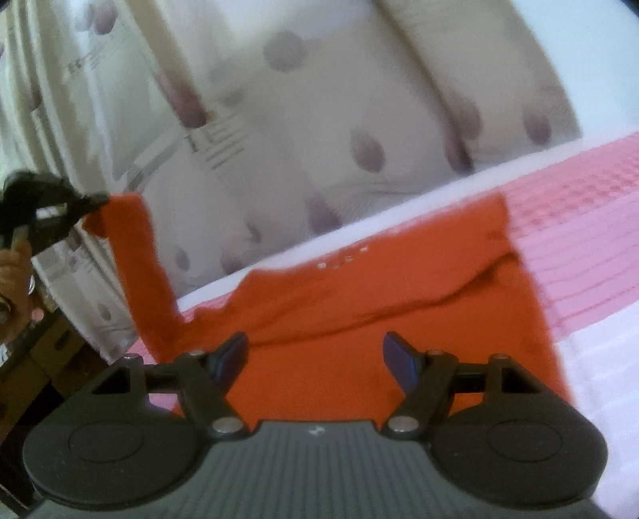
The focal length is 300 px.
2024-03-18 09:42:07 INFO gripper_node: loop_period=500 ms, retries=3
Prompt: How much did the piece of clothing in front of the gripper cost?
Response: I can't tell from the photo.

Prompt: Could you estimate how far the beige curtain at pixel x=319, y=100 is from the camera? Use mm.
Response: 450 millimeters

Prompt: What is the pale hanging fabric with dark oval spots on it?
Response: It looks like a curtain.

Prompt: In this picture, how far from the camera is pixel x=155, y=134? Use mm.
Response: 532 millimeters

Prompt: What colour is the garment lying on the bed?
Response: Bright orange.

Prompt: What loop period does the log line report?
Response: The log line reports a loop period of 500 ms.

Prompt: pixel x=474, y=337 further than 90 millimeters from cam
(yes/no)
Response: yes

